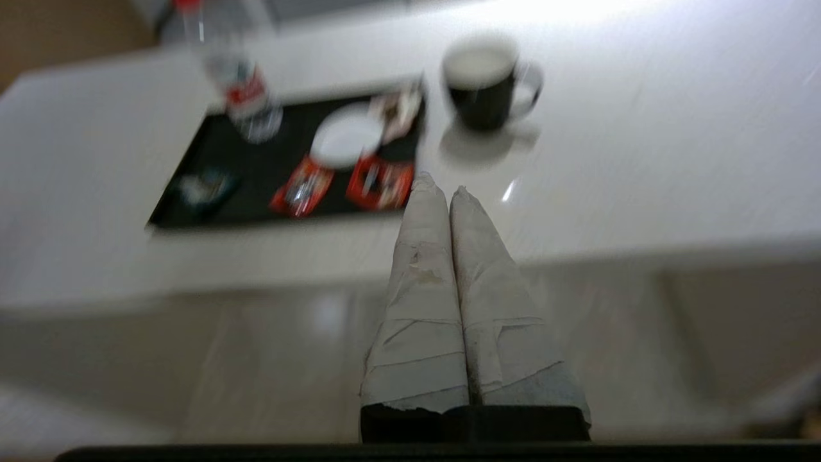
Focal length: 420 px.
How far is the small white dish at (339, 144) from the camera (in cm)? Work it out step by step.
Actual span ≈ 9.7 cm
Endpoints: (317, 163), (372, 116)
Span in pixels = √((372 − 317)² + (163 − 116)²) = 72 px
Distance from the camera = focal length × actual span ÷ span in pixels = 420 × 9.7 ÷ 72 = 56.6 cm
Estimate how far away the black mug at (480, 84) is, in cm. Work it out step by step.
Actual span ≈ 8.0 cm
Endpoints: (451, 101), (519, 63)
Span in pixels = √((519 − 451)² + (101 − 63)²) = 78 px
Distance from the camera = focal length × actual span ÷ span in pixels = 420 × 8.0 ÷ 78 = 43.1 cm
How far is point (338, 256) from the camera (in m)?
0.441
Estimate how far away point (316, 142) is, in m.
0.540
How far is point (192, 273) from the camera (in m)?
0.462
